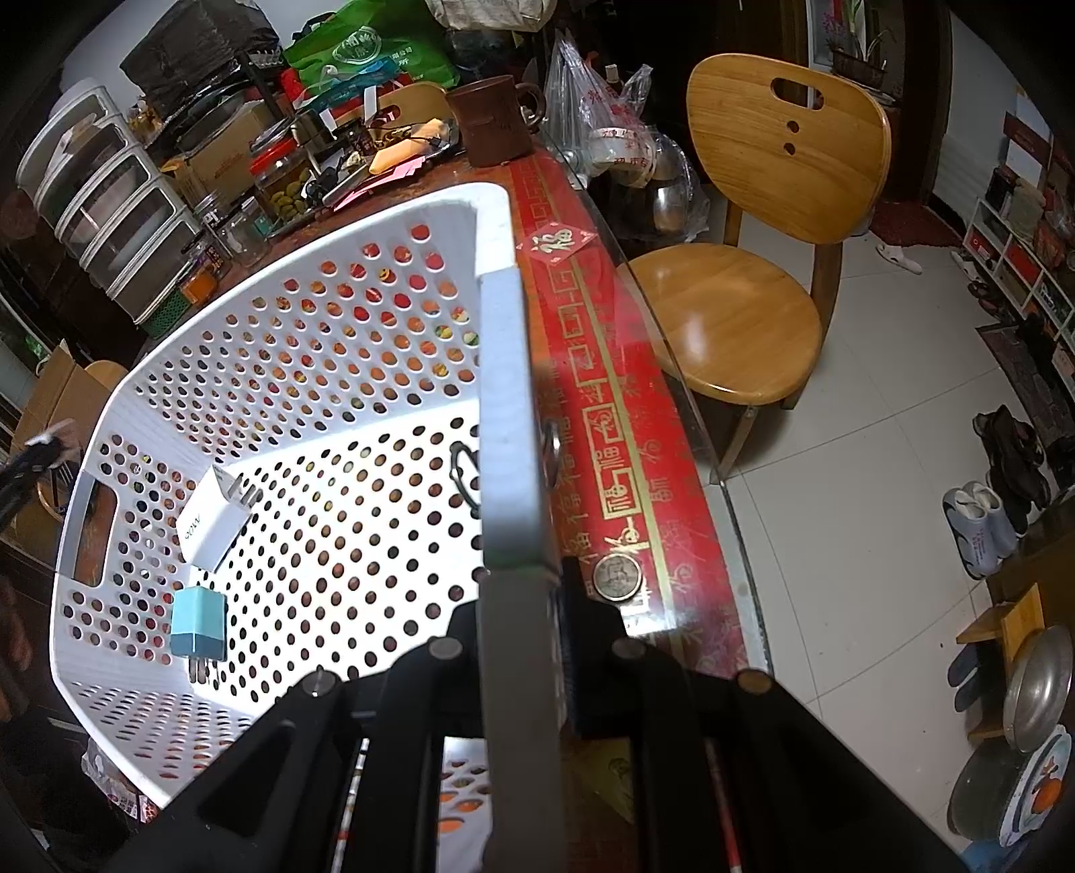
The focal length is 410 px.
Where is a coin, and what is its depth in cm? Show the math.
Position in the image: (616, 576)
Edges: (593, 569), (643, 586)
Size in the image = √((643 − 593)² + (586 − 569)²) = 53 px
True size ≈ 2.4 cm
Depth = focal length × true size ÷ size in the image = 410 × 2.4 ÷ 53 = 18.6 cm
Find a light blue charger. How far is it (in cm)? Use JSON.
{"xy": [197, 622], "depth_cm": 18.0}
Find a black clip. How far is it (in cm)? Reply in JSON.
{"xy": [463, 471], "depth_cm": 21.0}
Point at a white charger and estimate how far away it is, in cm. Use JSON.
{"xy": [215, 521], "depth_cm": 21.4}
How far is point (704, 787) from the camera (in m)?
0.043
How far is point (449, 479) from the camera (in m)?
0.210
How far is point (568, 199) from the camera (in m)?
0.337
